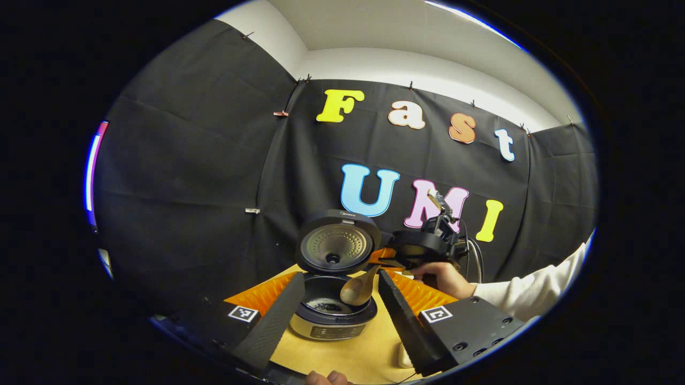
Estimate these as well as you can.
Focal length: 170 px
Is the rice cooker at pixel (334, 315) more remote from the camera than the surface at (376, 109)? Reply YES or NO. NO
Can you estimate how far the surface at (476, 199) is from the surface at (376, 109)? I need it in centimetres. approx. 91.6 centimetres
Checking: how far is the surface at (250, 127) from my camera right now? I need it in centimetres. approx. 83.4 centimetres
Which would the camera see as farther away: the surface at (476, 199) or the surface at (327, 256)? the surface at (476, 199)
Need the closer of the surface at (254, 105) and the surface at (344, 83) to the camera. the surface at (254, 105)
